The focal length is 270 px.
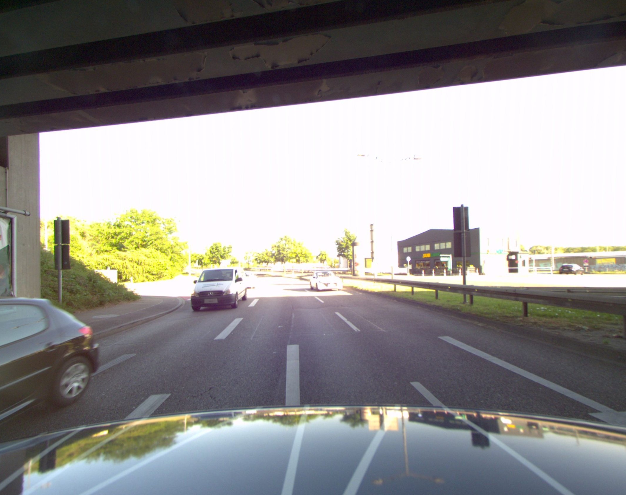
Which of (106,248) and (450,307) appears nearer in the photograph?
(450,307)

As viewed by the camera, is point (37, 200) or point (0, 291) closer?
point (0, 291)

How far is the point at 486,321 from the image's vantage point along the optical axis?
22.6ft

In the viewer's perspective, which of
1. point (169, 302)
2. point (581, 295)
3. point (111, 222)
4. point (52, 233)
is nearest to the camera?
point (52, 233)

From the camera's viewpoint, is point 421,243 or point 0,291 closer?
point 0,291

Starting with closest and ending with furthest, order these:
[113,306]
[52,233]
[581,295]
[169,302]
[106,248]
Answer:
[52,233] < [581,295] < [113,306] < [169,302] < [106,248]

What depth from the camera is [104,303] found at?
1098 cm

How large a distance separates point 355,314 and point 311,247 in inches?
1692

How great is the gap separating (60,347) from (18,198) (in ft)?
25.4

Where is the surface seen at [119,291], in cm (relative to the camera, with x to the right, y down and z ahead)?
(-1048, 242, 1415)

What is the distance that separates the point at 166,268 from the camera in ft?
150

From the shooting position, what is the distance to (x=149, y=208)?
195 ft

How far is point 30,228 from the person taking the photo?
812 cm

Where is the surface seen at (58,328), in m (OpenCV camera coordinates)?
(-3.20, 1.02, 3.24)

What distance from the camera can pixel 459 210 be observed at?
974 cm

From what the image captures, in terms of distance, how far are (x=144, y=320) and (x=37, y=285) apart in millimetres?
3154

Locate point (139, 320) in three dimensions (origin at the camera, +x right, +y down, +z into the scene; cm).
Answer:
(-609, 257, 908)

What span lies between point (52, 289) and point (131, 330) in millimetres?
5531

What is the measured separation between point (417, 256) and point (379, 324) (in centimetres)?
4902

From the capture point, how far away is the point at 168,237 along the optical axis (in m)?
56.0

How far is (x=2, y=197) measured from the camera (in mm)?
7443

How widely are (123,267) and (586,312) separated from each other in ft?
161

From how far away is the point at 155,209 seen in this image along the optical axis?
55585 mm
